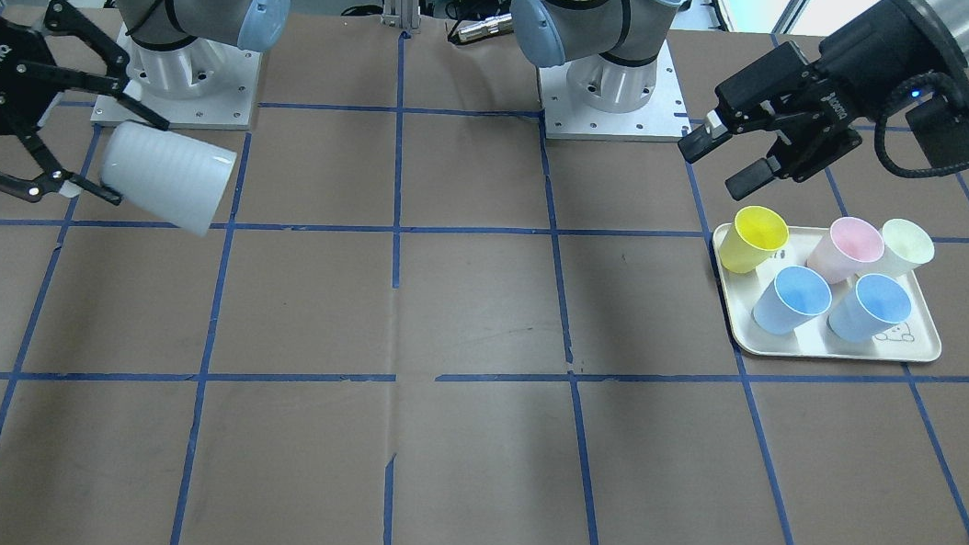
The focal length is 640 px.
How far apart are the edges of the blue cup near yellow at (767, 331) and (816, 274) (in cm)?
9.9
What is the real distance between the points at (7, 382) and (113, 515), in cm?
23.8
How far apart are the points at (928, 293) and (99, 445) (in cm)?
116.8
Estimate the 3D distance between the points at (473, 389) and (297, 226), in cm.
36.3
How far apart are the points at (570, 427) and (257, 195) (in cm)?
57.8
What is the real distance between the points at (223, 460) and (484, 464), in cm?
32.3
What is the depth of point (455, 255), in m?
0.947
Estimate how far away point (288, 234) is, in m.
0.953
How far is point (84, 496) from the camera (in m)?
0.762
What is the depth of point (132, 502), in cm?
75.8
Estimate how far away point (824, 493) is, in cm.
80.2
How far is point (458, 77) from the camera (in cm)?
113.1
